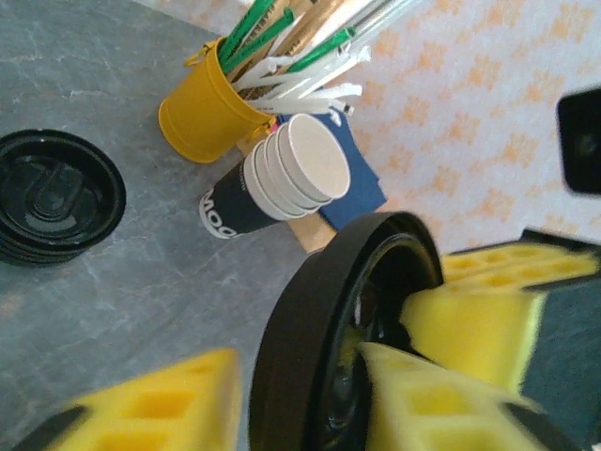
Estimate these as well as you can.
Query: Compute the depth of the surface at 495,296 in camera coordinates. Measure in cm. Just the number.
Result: 10.5
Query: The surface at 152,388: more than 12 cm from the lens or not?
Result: no
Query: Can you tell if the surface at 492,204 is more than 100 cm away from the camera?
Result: no
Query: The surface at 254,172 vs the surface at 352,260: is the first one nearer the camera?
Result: no
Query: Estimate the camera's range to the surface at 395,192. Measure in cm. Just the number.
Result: 72.0
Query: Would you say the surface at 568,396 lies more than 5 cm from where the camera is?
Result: yes
